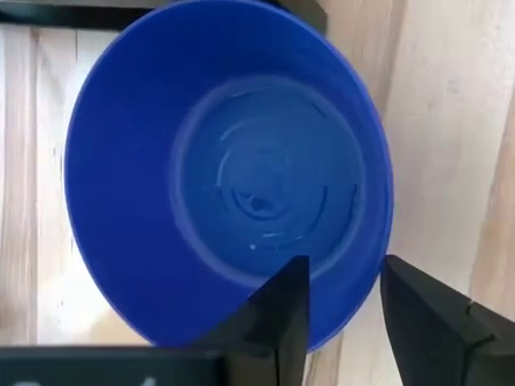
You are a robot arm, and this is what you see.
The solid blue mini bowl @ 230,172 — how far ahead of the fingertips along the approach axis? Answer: Roughly 2.4 inches ahead of the tips.
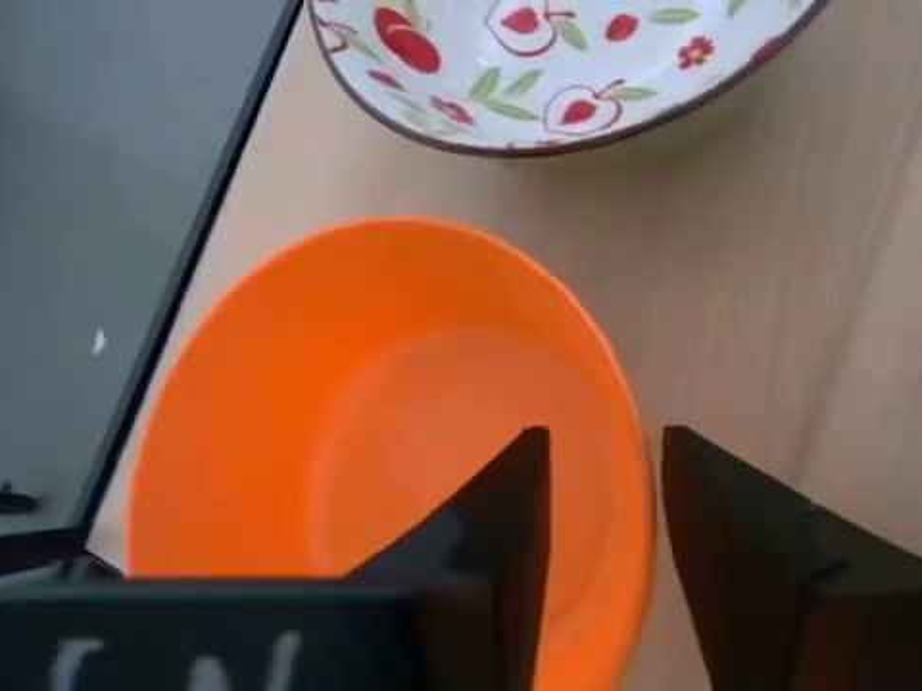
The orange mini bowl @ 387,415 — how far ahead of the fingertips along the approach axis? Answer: Roughly 1.8 inches ahead of the tips.
